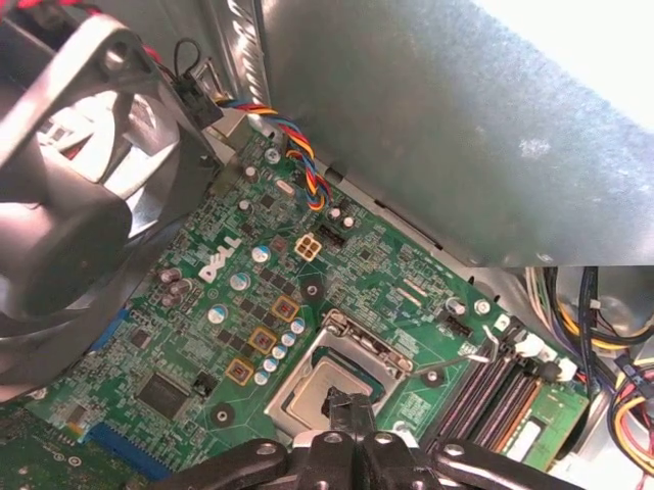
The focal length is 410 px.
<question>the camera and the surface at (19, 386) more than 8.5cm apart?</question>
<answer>yes</answer>
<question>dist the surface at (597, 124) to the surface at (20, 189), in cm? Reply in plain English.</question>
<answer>The actual distance between the surface at (597, 124) and the surface at (20, 189) is close to 11cm.</answer>
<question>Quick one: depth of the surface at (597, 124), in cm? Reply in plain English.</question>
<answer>The estimated depth of the surface at (597, 124) from the camera is 8cm.</answer>
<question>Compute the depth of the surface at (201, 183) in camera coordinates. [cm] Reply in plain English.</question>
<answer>Seen from the camera, the surface at (201, 183) lies at a depth of 14cm.</answer>
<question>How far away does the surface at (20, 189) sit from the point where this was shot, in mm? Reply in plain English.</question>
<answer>The camera sees the surface at (20, 189) at a depth of 78mm.</answer>
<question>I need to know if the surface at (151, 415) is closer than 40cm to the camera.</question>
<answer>yes</answer>
